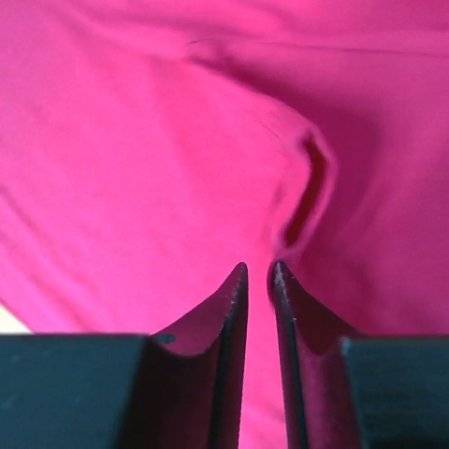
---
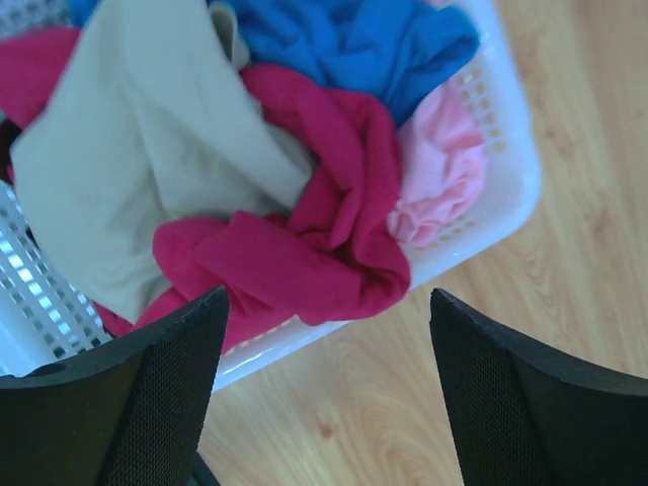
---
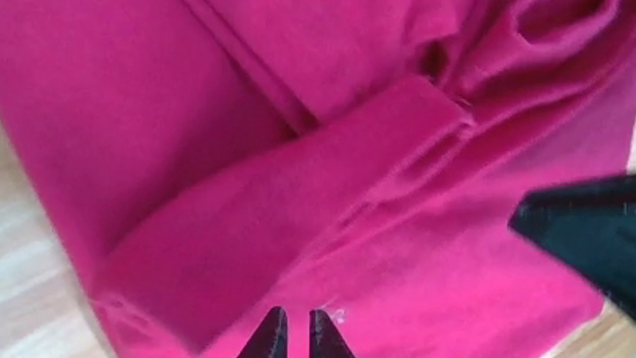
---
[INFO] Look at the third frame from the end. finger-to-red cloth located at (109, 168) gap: 107 millimeters
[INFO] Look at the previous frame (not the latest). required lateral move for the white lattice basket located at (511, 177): right
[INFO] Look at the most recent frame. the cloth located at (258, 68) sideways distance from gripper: 10 millimeters left
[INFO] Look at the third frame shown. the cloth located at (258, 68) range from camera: 161 millimeters
